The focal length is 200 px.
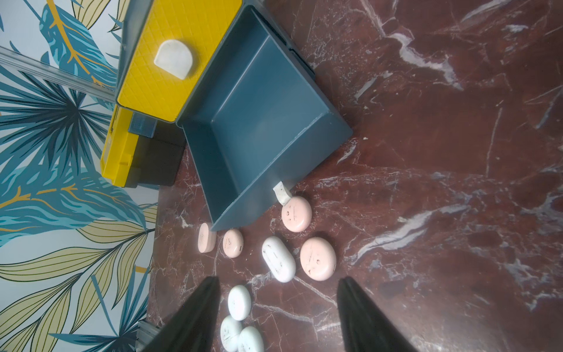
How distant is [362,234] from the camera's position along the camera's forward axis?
0.24 m

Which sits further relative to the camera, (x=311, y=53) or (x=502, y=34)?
(x=311, y=53)

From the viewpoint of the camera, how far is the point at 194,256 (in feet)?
1.61

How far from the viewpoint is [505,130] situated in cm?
17.7

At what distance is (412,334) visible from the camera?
0.20 meters

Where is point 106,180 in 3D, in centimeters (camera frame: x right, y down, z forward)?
(-58.5, 2.4, 68.1)

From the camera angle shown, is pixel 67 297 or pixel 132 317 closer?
pixel 67 297

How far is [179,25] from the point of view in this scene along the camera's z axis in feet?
0.70

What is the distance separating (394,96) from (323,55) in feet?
0.47

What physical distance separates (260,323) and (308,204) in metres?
0.20

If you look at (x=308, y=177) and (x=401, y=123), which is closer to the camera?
(x=401, y=123)

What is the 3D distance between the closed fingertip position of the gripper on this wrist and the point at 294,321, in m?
0.24

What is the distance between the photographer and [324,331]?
0.25 m

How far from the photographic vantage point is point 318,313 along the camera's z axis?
0.26 metres

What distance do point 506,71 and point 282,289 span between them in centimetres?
34.9

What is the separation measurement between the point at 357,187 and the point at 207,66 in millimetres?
243

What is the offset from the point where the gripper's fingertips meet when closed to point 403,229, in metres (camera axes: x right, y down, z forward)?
(0.138, 0.007, 0.120)

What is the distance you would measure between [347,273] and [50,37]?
913mm

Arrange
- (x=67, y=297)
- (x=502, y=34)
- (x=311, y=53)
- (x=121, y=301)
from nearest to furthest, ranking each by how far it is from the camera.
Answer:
(x=502, y=34) → (x=311, y=53) → (x=67, y=297) → (x=121, y=301)

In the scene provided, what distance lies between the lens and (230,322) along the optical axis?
34.1cm

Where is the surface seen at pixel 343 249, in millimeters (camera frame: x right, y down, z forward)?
(87, 91, 254)

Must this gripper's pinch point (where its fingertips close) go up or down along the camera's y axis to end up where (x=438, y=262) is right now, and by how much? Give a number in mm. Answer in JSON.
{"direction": "down", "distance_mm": 31}

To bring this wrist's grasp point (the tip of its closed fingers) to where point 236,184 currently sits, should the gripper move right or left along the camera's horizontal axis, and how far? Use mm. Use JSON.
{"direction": "left", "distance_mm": 63}

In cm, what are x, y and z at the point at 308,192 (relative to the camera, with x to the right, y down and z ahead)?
(5.0, 2.7, 30.3)

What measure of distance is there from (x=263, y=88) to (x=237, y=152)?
0.10m

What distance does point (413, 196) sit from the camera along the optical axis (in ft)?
0.70

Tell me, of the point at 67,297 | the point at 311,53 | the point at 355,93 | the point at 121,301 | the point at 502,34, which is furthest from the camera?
the point at 121,301
